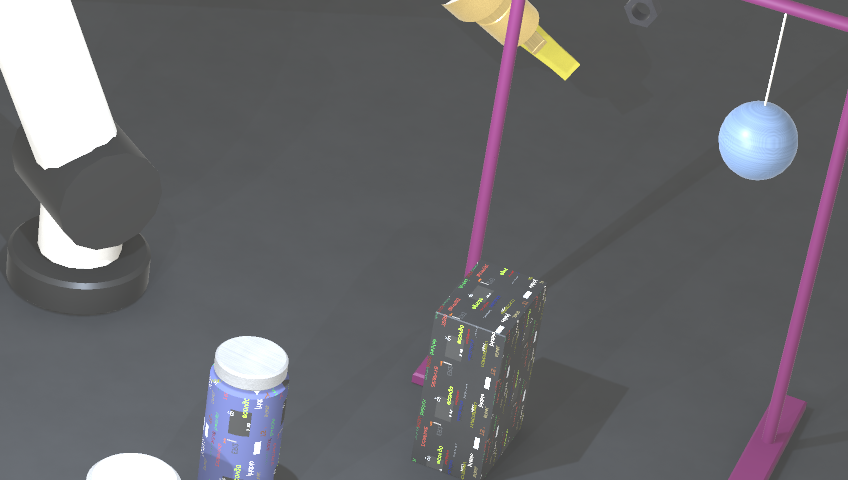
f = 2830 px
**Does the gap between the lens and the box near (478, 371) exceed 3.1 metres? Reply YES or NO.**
NO

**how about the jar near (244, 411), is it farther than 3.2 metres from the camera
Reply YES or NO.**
NO

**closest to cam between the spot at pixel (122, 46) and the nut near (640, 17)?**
the nut near (640, 17)

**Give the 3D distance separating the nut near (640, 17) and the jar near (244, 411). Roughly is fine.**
0.5 metres

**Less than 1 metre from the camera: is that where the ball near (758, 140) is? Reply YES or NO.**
NO

